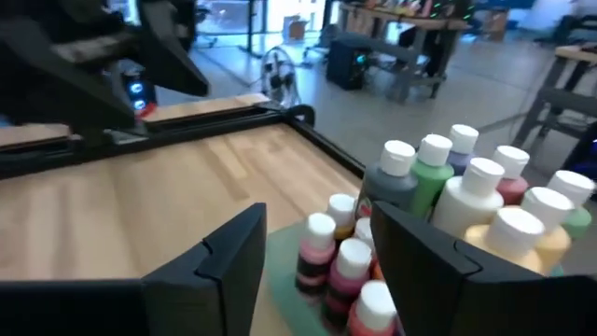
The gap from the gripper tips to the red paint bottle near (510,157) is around 25.0 cm.
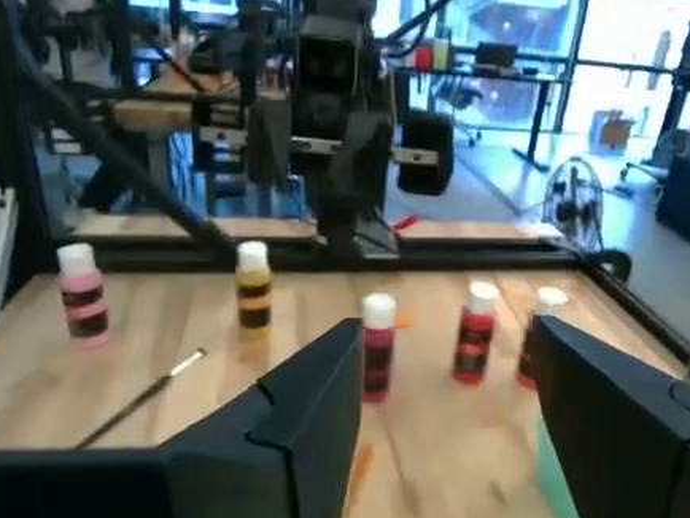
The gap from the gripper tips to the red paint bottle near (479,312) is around 37.3 cm.
